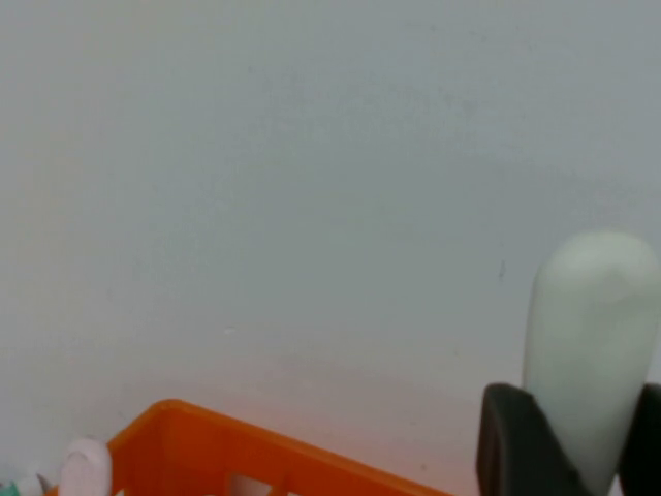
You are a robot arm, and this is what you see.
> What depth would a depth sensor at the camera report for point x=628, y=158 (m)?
around 0.218 meters
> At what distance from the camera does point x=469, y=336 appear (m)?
around 0.262 meters
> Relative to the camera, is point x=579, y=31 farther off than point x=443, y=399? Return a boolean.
false
